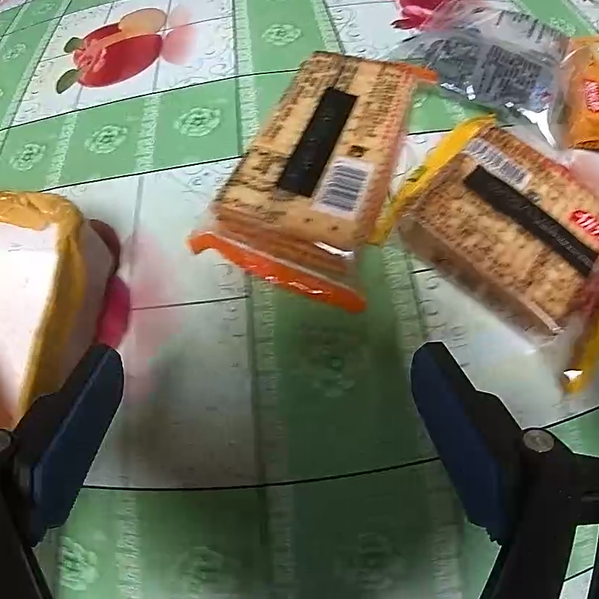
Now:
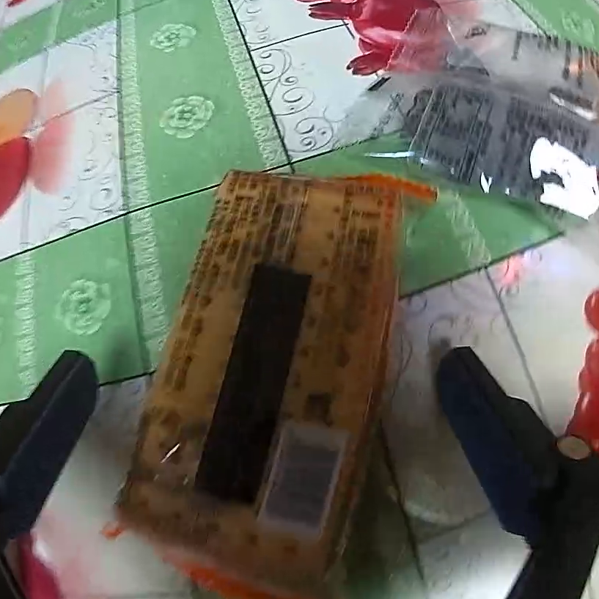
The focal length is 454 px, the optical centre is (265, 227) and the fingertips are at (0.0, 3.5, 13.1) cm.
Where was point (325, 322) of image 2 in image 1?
[363, 117]
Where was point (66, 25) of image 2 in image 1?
out of view
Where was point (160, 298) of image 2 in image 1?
[255, 118]
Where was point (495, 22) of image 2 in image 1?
[492, 7]
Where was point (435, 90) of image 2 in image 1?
[445, 40]
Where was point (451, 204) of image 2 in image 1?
[448, 101]
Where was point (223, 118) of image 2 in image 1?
[306, 38]
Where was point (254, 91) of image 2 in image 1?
[327, 27]
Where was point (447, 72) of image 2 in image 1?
[454, 30]
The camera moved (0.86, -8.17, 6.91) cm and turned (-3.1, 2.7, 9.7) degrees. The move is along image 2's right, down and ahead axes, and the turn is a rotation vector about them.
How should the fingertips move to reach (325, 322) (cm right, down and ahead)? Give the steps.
In image 1: (363, 117)
Lens distortion: small
Corrected for the turn = (363, 117) rotated by (3.1, -2.7, -9.7) degrees = (320, 78)
Disparity in y = 78 - 322 = -244 px
Pixels from centre = 78 - 227 = -149 px
Depth = (focal length * move down - pixels from centre * move ahead) / disparity = (454 * (-8.17) - (-149) * 6.91) / (-244) = (-3709.18 - (-1029.59)) / (-244) = -2679.59 / (-244) = 11.0 cm
Right of the camera = (x - centre x) * depth / focal length = (325 - 265) * 11.0 / 454 = 1.5 cm
Down from the camera = (y - centre y) * depth / focal length = (322 - 227) * 11.0 / 454 = 2.3 cm
From the fingertips = (right, down, depth) - fingertips = (1.5, 2.3, 11.0) - (0.0, 3.5, 13.1) = (1.5, -1.2, -2.1) cm
Would the fingertips close on that exact spot? maybe
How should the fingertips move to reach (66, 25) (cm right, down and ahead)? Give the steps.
In image 1: out of view, so can't triangulate
Depth ~ 22.9 cm
Right of the camera ~ -11.7 cm
Down from the camera ~ -11.9 cm
From the fingertips = (right, down, depth) - fingertips = (-11.7, -11.9, 22.9) - (0.0, 3.5, 13.1) = (-11.7, -15.4, 9.8) cm
Would the fingertips close on that exact spot? no
